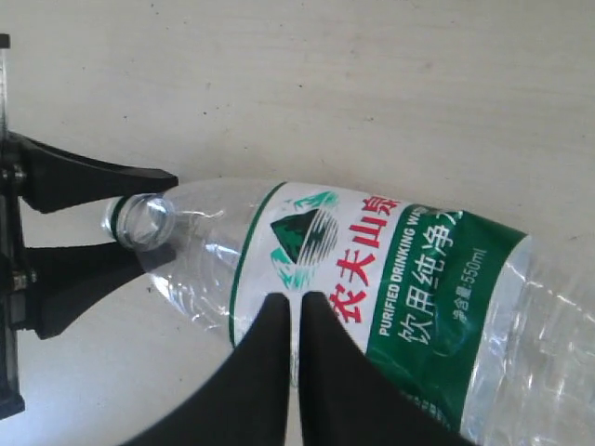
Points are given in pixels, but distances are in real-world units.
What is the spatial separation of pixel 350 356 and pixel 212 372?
0.556 ft

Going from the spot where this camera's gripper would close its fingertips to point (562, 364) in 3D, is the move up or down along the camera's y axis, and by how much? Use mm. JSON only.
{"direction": "down", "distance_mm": 23}

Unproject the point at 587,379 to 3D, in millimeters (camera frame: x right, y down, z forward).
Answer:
(98, 59, 155)

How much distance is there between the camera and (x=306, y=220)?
0.159 meters

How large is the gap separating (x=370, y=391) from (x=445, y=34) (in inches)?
6.08

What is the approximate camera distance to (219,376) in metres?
0.078

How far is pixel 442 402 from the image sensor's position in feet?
0.411

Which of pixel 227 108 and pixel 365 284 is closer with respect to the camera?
pixel 365 284

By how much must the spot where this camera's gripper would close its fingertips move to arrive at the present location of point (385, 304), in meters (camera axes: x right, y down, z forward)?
(0.027, -0.002, 0.016)

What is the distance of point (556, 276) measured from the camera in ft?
0.527

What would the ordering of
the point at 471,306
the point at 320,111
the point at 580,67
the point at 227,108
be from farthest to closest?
the point at 227,108 > the point at 320,111 > the point at 580,67 > the point at 471,306

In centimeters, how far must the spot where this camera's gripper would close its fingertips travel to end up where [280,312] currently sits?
1.9

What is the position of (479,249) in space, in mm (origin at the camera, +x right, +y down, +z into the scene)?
(51, 13, 128)

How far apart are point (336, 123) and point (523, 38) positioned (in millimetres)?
79

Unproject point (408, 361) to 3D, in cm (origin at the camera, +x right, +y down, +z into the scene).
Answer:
(3.2, 4.5, 13.1)

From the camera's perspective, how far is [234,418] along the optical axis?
0.211 ft

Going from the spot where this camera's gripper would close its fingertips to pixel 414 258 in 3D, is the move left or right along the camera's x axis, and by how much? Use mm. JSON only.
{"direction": "right", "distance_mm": 36}

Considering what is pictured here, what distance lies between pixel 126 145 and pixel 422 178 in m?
0.178

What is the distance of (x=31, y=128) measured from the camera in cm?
32.5

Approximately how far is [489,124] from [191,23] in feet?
0.549

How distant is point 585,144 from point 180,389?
0.218m

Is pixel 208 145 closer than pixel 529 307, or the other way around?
pixel 529 307

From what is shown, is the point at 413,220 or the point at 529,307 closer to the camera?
the point at 413,220

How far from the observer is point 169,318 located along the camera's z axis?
0.252 meters

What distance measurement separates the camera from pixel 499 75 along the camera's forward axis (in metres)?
0.173

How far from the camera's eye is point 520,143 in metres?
0.168

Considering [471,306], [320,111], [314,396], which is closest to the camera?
[314,396]
